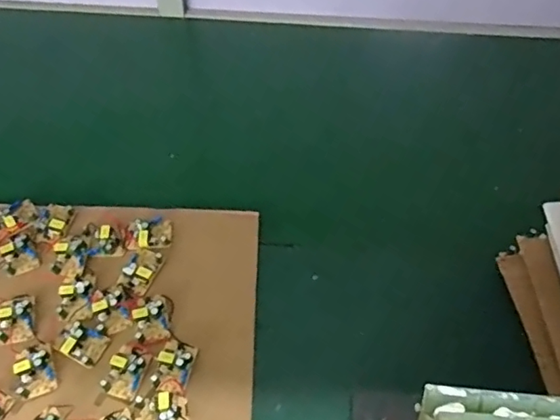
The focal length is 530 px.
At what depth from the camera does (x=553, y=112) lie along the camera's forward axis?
2.603 feet

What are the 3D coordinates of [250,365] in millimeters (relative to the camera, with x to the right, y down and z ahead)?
(-30, 162, 549)

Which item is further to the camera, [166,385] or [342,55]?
[342,55]

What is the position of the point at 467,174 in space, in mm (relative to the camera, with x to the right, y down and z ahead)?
(293, -55, 821)

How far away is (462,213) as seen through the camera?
80.9 cm

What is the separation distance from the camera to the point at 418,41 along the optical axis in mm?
774

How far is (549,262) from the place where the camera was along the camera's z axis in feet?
1.829

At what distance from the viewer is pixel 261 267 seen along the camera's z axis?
0.601 meters

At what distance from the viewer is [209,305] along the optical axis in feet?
1.897

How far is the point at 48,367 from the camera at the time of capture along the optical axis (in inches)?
20.88

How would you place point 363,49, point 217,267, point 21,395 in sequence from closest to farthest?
point 21,395, point 217,267, point 363,49

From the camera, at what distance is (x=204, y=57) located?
0.965m

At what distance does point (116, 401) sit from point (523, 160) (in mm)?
664

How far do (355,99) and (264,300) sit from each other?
1.223 feet

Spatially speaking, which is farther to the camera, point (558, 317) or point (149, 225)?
point (149, 225)

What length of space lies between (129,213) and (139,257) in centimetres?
7.2

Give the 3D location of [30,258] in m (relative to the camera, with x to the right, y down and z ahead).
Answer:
(-0.281, 0.054, 0.590)

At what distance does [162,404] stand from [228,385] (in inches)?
2.63

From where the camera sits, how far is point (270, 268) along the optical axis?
0.602 meters

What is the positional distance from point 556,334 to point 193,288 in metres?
0.377

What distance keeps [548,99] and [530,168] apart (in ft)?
0.346

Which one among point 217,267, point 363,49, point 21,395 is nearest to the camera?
point 21,395

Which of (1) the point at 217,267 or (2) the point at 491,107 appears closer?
(1) the point at 217,267
